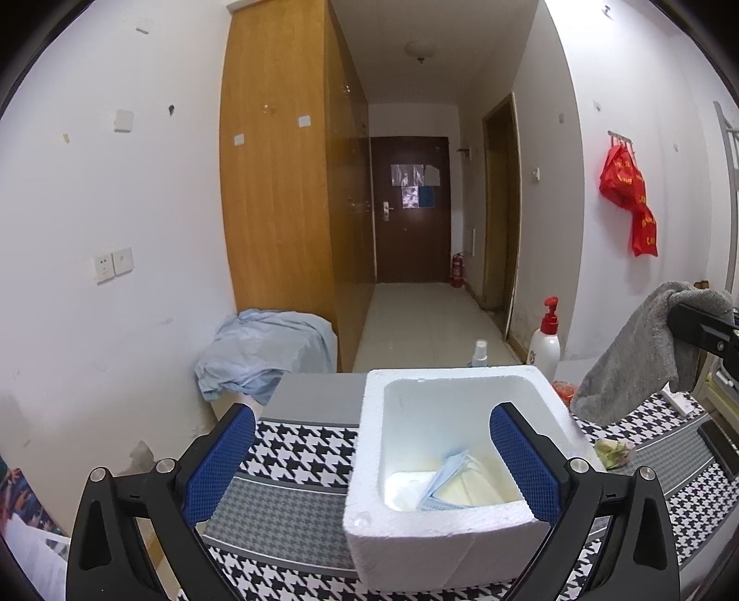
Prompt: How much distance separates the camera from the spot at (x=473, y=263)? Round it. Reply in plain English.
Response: The spot at (x=473, y=263) lies at roughly 317 cm from the camera.

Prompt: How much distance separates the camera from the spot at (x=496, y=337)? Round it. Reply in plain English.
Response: The spot at (x=496, y=337) lies at roughly 229 cm from the camera.

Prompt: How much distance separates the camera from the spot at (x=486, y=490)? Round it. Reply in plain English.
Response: The spot at (x=486, y=490) lies at roughly 26 cm from the camera.

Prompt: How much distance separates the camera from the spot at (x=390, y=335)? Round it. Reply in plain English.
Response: The spot at (x=390, y=335) lies at roughly 243 cm from the camera.

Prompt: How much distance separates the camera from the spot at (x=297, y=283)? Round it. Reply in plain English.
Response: The spot at (x=297, y=283) lies at roughly 141 cm from the camera.

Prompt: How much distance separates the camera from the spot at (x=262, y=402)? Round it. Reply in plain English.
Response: The spot at (x=262, y=402) lies at roughly 108 cm from the camera.

